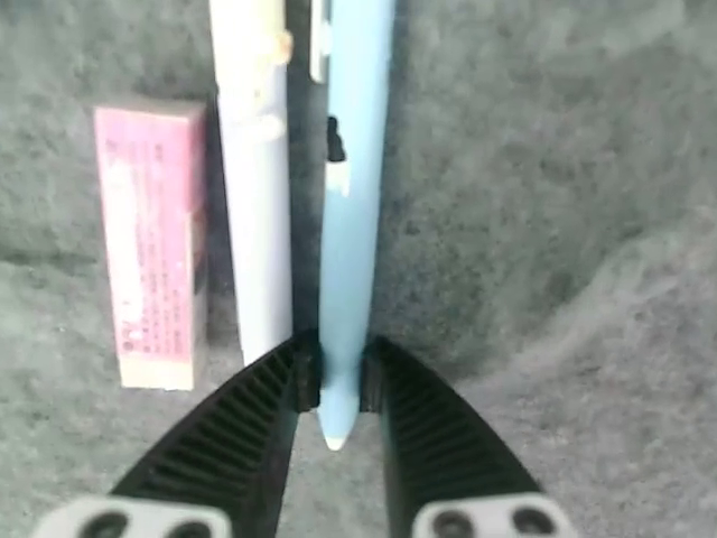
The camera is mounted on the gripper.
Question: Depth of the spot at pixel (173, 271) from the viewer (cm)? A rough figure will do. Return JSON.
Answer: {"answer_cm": 10}

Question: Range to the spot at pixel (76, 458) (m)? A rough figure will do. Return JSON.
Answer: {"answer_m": 0.14}

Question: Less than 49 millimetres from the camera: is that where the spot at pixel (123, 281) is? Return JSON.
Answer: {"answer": false}

